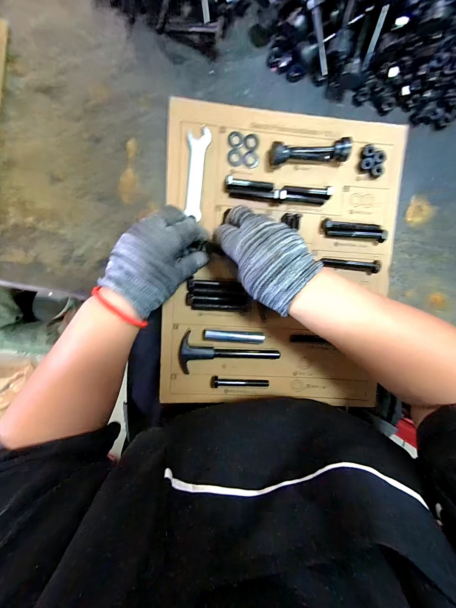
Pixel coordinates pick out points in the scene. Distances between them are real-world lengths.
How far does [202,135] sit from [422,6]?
0.276m

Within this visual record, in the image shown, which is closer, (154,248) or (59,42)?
(154,248)

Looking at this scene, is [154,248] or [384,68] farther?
[384,68]

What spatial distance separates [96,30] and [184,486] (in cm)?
49.1

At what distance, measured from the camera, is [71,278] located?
12.50 inches

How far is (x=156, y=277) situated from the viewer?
0.822 ft

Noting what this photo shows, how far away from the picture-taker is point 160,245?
0.245 m

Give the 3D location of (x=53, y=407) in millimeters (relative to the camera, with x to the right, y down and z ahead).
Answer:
(-178, 106, 254)

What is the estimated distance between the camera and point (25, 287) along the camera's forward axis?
0.318 m

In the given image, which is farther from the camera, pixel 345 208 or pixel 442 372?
pixel 345 208

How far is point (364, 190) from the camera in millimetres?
329

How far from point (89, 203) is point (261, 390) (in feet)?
1.077

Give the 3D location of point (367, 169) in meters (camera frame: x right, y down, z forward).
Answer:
(0.180, -0.173, 0.320)

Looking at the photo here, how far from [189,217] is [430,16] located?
34.5 centimetres

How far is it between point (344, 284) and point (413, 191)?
0.679 feet

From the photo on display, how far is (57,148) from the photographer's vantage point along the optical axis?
0.975ft

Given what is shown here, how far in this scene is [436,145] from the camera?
1.092ft

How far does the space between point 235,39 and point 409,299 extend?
40.0cm

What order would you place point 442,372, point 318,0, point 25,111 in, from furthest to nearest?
point 25,111
point 318,0
point 442,372

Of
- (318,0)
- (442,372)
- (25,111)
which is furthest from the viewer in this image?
(25,111)

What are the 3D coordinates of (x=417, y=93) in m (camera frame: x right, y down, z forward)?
(0.240, -0.266, 0.316)

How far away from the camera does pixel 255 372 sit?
0.345 metres

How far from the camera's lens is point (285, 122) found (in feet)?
1.023
